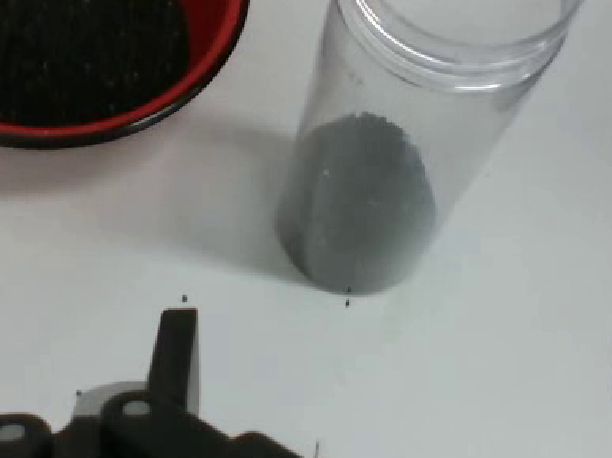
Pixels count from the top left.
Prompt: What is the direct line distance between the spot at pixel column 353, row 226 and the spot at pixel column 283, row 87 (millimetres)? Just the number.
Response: 114

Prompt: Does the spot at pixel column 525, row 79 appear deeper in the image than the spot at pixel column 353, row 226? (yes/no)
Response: no

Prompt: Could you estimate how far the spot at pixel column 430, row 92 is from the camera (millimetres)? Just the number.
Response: 253

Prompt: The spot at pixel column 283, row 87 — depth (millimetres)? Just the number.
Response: 430

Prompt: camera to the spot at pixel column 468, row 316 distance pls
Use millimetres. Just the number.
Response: 398

